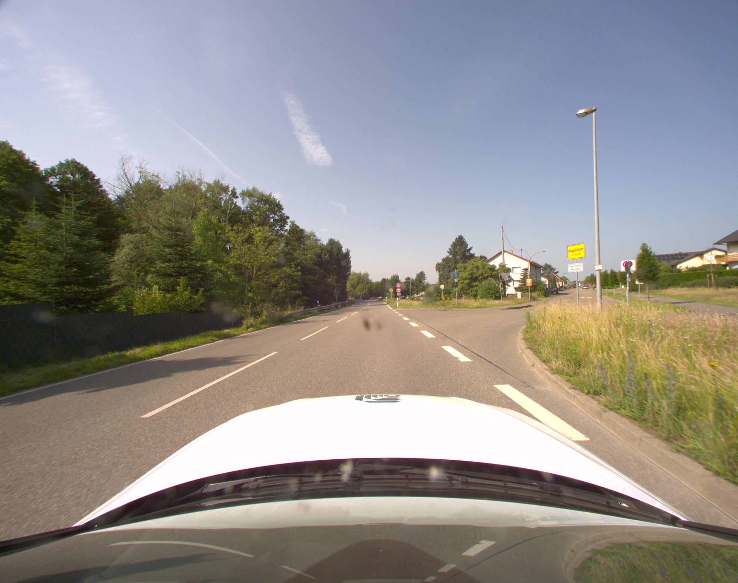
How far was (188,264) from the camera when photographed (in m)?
15.5

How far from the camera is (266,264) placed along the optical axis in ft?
95.6

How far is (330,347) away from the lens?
25.6 feet

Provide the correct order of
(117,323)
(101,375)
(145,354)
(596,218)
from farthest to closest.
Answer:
1. (596,218)
2. (117,323)
3. (145,354)
4. (101,375)

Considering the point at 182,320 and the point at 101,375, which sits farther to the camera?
the point at 182,320

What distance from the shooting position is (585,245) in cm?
1142

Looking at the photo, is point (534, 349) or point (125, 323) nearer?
point (534, 349)

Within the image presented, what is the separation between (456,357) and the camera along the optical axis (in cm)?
598

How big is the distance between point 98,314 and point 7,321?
2318 millimetres

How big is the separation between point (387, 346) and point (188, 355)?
18.7 feet

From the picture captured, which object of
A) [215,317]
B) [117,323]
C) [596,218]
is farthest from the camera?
[215,317]

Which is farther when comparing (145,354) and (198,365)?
(145,354)

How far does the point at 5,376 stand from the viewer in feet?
18.7

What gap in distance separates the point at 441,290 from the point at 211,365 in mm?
33234

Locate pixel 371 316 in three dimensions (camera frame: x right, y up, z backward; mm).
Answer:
(-153, -1722, -17724)

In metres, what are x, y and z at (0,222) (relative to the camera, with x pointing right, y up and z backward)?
(-37.64, 6.69, -27.84)

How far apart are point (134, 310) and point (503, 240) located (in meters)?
38.4

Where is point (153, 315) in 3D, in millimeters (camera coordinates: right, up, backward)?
(-9488, -1073, -11866)

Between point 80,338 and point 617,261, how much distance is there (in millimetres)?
30619

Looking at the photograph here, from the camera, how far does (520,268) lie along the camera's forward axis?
5610 cm

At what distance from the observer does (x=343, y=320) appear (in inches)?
651

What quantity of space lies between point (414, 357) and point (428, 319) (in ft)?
26.9

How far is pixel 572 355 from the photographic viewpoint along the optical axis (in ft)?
15.0
